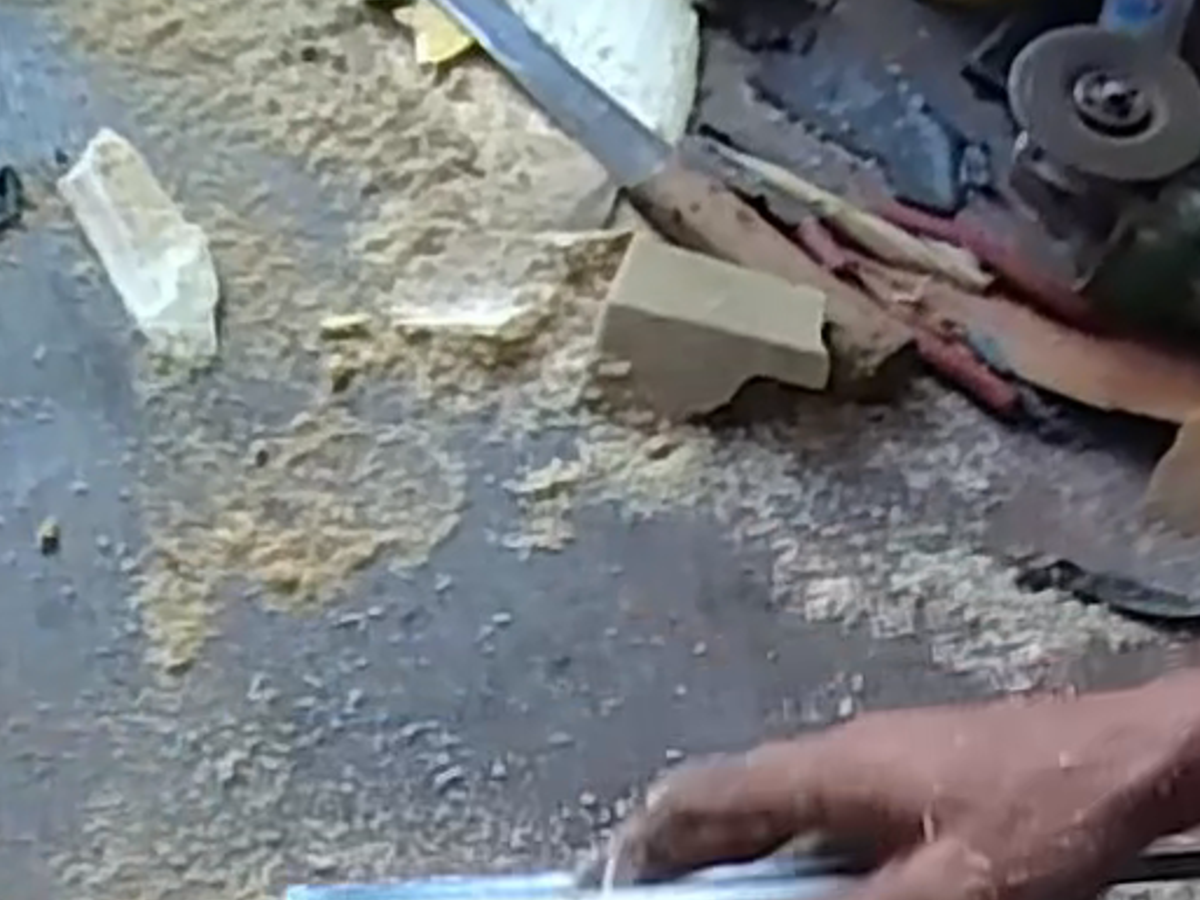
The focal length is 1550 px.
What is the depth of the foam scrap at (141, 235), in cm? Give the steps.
Opposite edges: (91, 138), (211, 362)
Real size ≈ 11.2 cm
Size in pixels = √((211 - 91)² + (362 - 138)²) = 254 px
Depth = focal length · real size / size in pixels = 1550 · 11.2 / 254 = 68.3 cm
